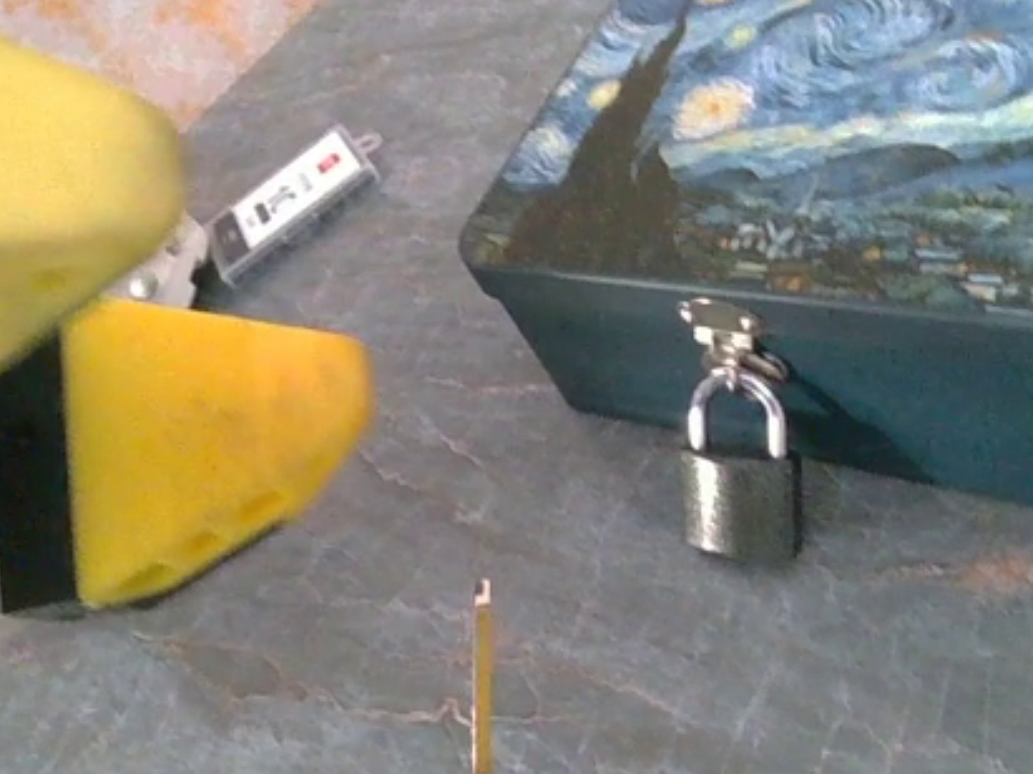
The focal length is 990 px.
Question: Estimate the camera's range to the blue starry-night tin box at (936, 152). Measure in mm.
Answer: 219 millimetres

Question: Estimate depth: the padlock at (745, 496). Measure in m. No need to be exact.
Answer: 0.26 metres

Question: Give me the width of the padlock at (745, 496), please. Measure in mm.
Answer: 31 millimetres

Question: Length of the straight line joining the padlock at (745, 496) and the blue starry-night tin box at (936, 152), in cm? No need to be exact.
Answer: 9 centimetres

